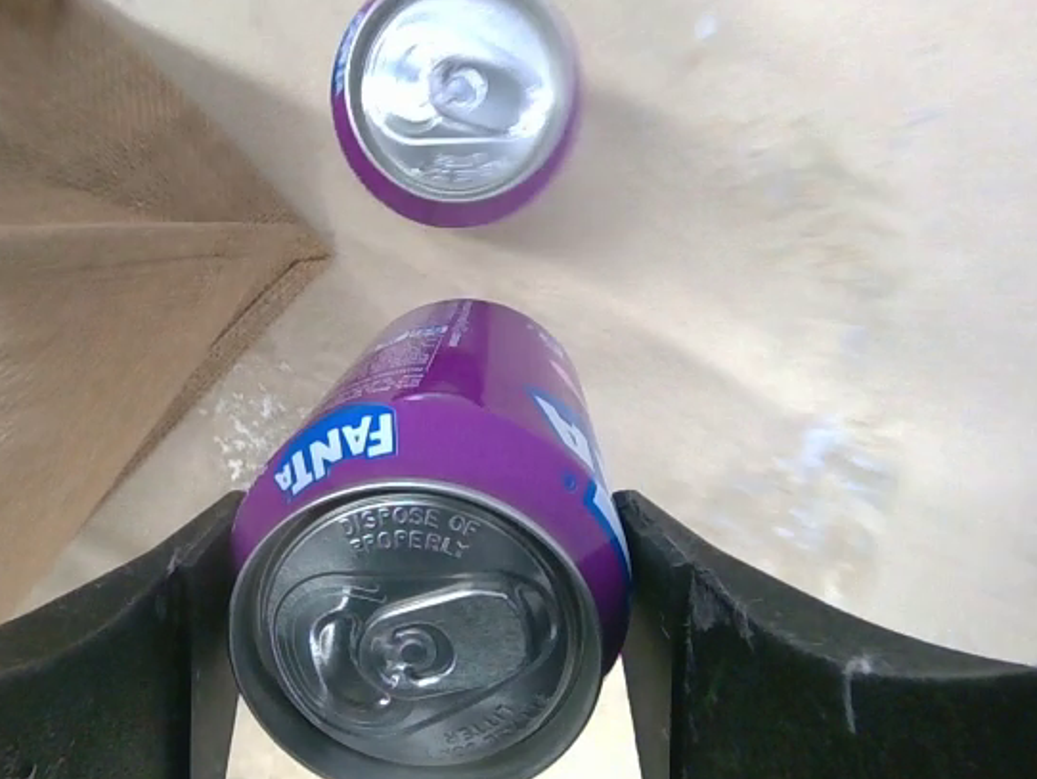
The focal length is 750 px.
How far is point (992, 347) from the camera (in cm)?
30.8
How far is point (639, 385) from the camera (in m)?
0.315
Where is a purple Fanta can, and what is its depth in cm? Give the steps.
Location: (433, 596)
Opposite edges: (294, 435), (595, 696)
Size in the image = √((595 - 294)² + (696 - 435)²) = 398 px
Actual size ≈ 6.0 cm
Depth = focal length · actual size / size in the image = 750 · 6.0 / 398 = 11.3 cm
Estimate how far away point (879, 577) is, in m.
0.334
